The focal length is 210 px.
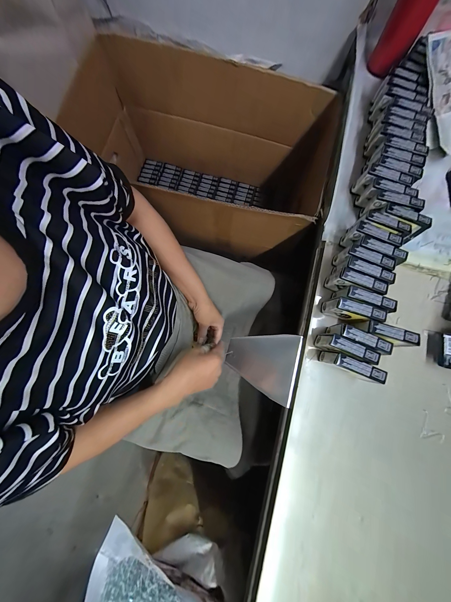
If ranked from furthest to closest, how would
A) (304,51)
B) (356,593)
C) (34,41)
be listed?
1. (304,51)
2. (34,41)
3. (356,593)

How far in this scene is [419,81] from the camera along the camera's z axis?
384 mm

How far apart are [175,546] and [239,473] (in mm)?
188

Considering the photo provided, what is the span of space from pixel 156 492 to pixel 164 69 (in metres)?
1.127

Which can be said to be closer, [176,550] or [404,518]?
[404,518]

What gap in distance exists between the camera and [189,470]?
0.610 metres

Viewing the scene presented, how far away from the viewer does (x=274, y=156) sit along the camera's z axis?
2.211 ft

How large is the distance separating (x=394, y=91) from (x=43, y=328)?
659mm

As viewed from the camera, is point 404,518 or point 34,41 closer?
point 404,518

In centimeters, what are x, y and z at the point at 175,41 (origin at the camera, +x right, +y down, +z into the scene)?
(-12.8, -66.7, 53.9)

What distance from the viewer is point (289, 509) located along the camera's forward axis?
308 millimetres

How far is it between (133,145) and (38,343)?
2.638 ft

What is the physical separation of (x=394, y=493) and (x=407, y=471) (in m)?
0.038

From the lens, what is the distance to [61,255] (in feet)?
0.665

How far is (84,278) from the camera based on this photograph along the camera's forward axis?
0.222 meters

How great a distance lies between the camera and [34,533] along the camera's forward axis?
1024 millimetres

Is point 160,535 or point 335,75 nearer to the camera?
point 160,535

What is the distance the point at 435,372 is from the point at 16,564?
1.858 m

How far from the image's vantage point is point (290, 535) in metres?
0.299

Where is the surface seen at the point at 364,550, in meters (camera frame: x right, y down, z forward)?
(0.198, 0.356, 0.300)

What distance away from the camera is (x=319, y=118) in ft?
1.825

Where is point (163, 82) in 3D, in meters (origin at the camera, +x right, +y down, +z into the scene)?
(-0.163, -0.576, 0.554)

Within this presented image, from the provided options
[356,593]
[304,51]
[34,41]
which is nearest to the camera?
[356,593]
